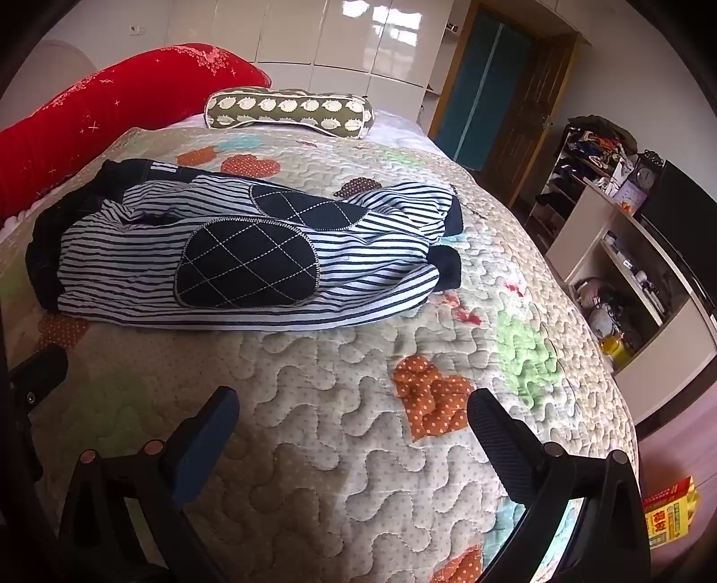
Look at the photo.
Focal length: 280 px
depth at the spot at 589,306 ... 43.5 in
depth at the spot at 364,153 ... 18.4 in
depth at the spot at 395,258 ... 8.5 in
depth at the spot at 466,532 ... 4.1 in
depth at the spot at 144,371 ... 5.0 in
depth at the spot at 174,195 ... 7.6 in
